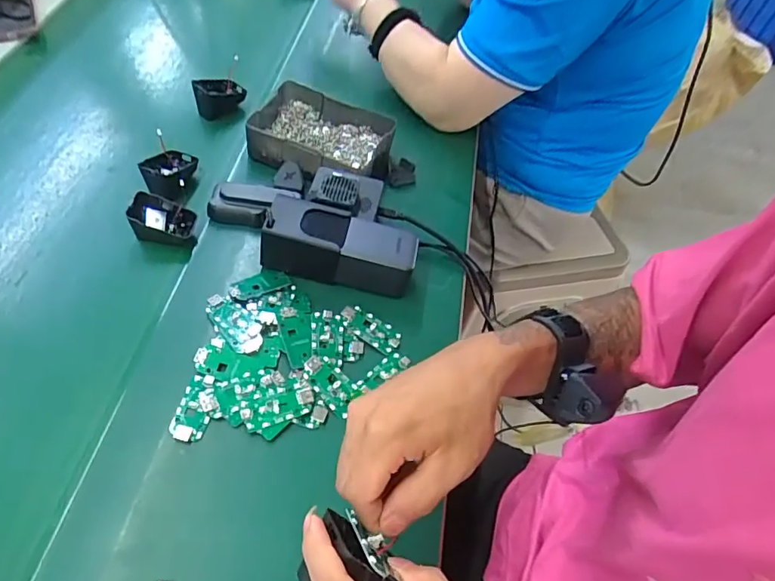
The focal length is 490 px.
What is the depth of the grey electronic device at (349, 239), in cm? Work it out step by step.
Opposite edges: (261, 227), (414, 268)
Actual span ~ 16.5 cm
Span in the image = sqrt((414 - 261)**2 + (268 - 227)**2) = 158 px
Distance = focal length * actual span / span in the image = 490 * 16.5 / 158 = 51.2 cm
